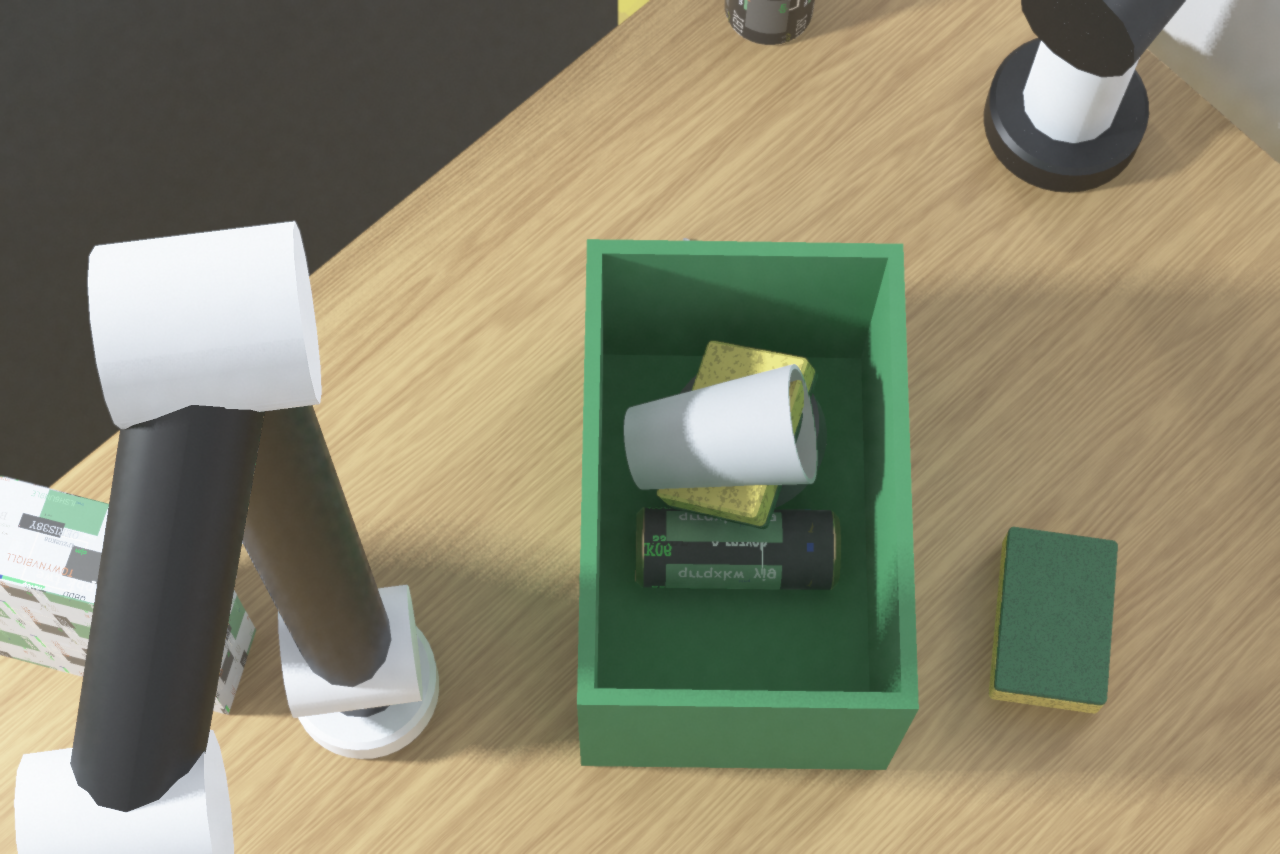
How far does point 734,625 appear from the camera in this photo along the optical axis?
151.4cm

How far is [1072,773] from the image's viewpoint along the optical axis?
1484 mm

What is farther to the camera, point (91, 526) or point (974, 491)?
point (974, 491)

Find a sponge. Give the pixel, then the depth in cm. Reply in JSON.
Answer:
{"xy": [1054, 620], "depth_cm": 149.1}

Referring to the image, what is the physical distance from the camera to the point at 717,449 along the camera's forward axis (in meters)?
1.414

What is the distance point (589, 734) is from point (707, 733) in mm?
73

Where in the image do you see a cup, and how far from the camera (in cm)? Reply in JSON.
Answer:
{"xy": [723, 436], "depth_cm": 141.1}

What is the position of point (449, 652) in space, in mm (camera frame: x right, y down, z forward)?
(-127, 150, 1508)

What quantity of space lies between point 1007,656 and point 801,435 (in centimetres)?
19.9

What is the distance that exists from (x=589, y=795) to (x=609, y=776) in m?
0.018

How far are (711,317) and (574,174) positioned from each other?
0.185 m

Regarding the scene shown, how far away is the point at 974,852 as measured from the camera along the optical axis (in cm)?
146.6

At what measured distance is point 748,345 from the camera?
1563mm

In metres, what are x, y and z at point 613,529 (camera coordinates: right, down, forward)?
(-0.018, 0.070, 1.537)

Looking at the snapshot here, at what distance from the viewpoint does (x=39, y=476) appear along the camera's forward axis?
2.252m

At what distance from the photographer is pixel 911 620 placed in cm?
134.4

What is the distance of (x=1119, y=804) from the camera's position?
1.478 m

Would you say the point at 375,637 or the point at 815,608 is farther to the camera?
the point at 815,608

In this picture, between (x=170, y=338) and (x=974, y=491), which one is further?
(x=974, y=491)
